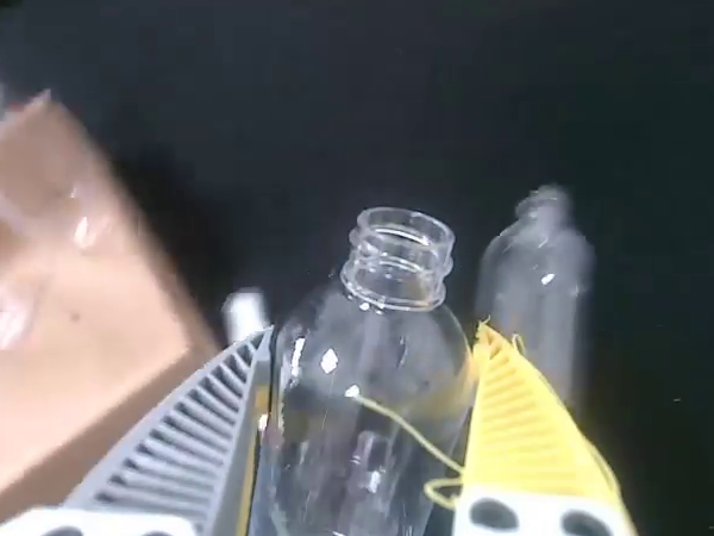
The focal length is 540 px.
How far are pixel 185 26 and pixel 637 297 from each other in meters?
0.354

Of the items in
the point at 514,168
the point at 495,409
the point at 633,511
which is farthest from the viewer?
the point at 514,168

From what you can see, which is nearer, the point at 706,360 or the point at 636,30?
the point at 706,360

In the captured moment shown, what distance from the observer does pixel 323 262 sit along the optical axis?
0.287 metres

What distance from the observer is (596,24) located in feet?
1.058

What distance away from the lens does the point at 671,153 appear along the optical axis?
0.908ft

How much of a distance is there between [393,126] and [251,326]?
0.144 metres

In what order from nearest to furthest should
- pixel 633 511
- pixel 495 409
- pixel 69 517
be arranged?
pixel 69 517
pixel 495 409
pixel 633 511

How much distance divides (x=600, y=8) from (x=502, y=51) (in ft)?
0.211

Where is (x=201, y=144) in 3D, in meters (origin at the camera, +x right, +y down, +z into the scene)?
(-0.099, -0.078, 0.346)

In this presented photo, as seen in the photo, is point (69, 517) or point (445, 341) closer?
point (69, 517)

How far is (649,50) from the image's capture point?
1.005 feet

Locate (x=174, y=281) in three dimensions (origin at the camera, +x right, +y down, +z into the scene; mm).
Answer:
(-96, 7, 285)

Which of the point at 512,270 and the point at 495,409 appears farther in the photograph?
the point at 512,270

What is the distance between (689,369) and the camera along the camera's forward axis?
0.745 feet

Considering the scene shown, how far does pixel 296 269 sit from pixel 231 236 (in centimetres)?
4.8

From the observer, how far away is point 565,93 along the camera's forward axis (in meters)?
0.305

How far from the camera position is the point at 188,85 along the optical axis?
1.224ft

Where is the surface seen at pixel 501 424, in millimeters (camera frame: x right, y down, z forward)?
(27, 29, 100)

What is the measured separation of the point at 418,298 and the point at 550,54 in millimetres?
266

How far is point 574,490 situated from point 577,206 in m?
0.216

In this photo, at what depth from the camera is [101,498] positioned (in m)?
0.080

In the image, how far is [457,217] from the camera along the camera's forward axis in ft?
0.927
